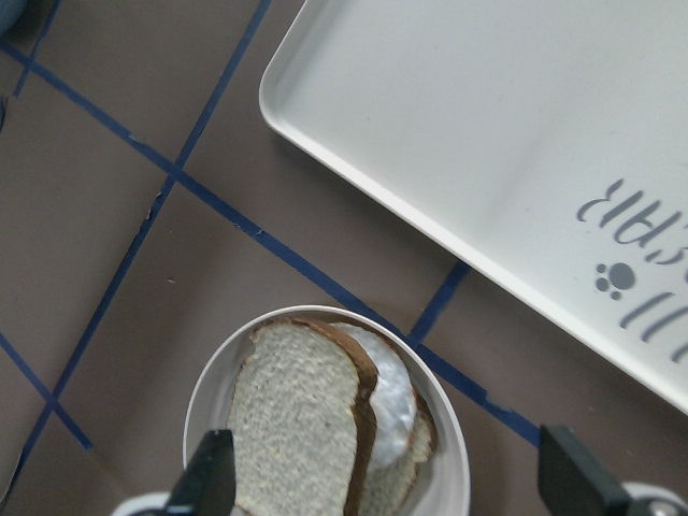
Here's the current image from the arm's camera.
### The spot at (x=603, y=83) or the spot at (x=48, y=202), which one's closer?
the spot at (x=603, y=83)

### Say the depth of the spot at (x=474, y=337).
30.2cm

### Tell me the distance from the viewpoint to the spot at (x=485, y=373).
29.7cm

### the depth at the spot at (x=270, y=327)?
31.1cm

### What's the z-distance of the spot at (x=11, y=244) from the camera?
49.5cm

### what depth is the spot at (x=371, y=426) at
27.9cm

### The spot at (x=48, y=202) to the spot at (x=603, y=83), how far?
47.3cm

